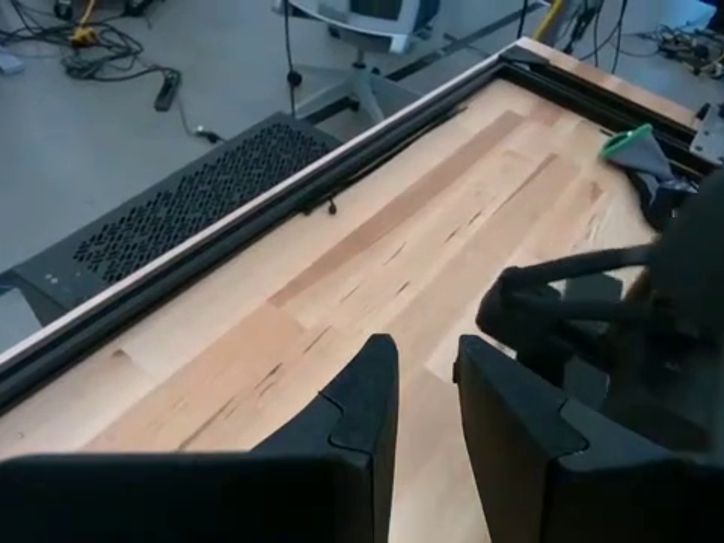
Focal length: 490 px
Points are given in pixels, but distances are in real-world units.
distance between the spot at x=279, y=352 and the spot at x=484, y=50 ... 279.5 centimetres
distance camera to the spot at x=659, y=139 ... 64.0 centimetres
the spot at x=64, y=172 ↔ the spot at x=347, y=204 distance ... 157.5 centimetres
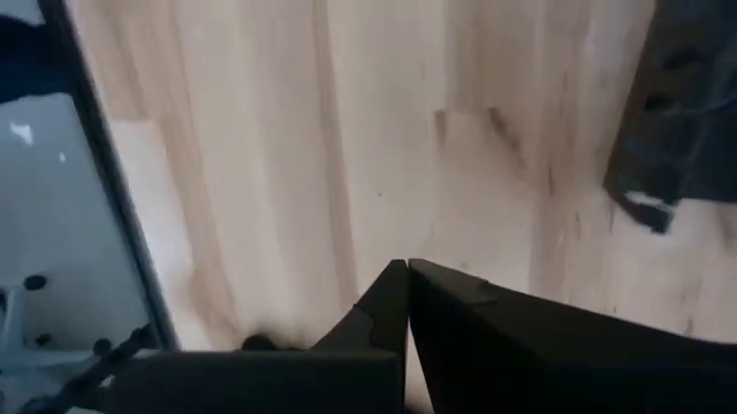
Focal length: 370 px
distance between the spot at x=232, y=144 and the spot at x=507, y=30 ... 14.1 centimetres
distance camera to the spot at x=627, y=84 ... 14.2 centimetres
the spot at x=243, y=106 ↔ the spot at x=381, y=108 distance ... 7.1 centimetres
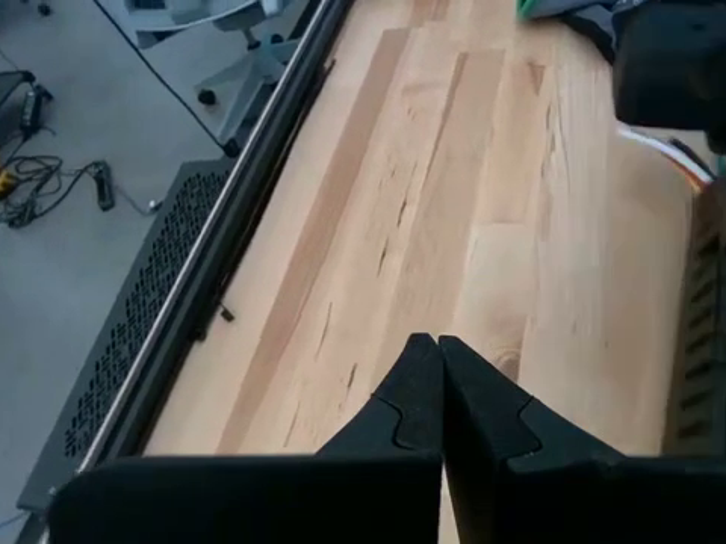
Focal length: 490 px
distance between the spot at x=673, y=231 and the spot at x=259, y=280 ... 28.8 centimetres
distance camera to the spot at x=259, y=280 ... 37.6 centimetres
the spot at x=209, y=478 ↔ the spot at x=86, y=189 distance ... 230.0 centimetres
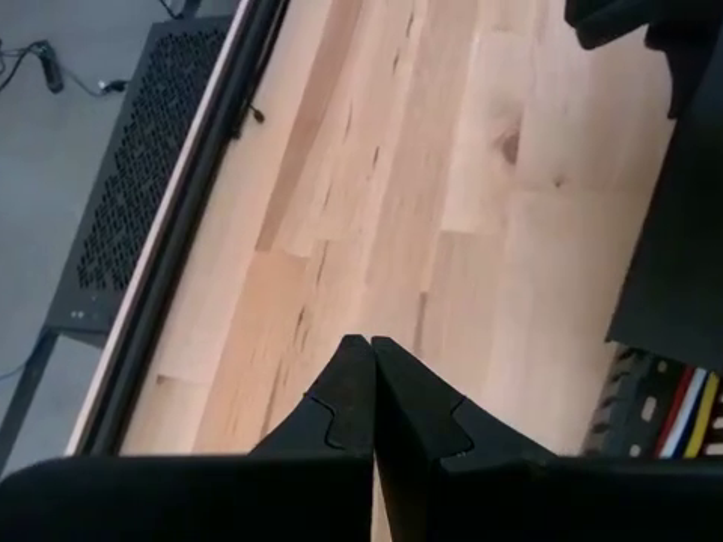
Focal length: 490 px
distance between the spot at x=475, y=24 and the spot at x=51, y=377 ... 141.8 centimetres
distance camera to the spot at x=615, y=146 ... 33.9 centimetres
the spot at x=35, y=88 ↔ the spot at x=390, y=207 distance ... 203.0 centimetres
